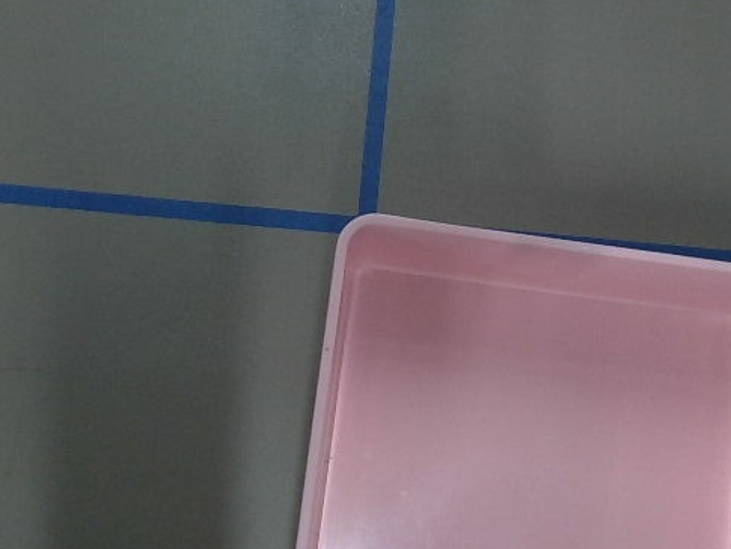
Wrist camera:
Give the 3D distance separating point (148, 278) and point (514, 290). 194 mm.
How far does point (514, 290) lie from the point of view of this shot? 371 mm.
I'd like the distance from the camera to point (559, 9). 390 mm.
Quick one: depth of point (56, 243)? 366 mm.
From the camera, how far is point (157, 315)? 366 mm.
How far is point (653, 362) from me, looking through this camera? 377 mm.
